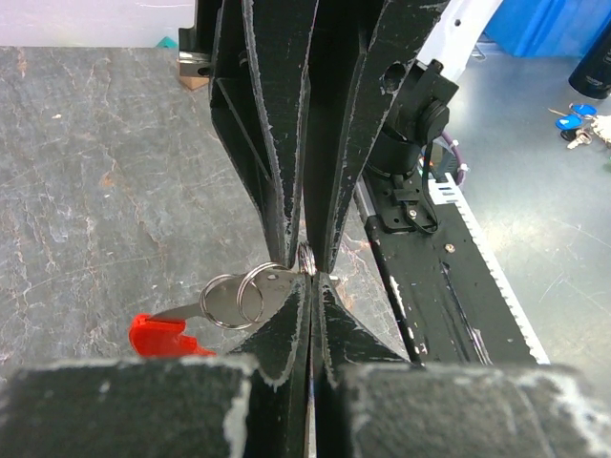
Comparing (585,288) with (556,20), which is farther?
(556,20)

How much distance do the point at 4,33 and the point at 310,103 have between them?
642mm

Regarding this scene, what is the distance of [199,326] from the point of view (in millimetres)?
363

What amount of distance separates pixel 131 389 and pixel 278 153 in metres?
0.107

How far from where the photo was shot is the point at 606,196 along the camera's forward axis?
530 mm

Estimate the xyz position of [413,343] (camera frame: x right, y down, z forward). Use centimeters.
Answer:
(10.0, 10.6, 37.9)

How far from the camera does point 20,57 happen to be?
0.549 meters

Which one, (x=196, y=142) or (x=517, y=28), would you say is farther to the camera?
(x=517, y=28)

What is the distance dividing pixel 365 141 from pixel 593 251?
1.511 ft

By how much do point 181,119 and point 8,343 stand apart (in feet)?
0.994

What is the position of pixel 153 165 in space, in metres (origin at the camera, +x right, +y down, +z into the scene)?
(-0.170, -0.071, 0.467)

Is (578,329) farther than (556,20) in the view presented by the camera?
No

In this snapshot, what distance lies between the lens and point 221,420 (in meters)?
0.031

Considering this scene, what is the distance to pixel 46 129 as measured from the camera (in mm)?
479

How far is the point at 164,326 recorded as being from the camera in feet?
0.549

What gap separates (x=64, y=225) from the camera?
40.8 centimetres

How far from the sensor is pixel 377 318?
390 millimetres
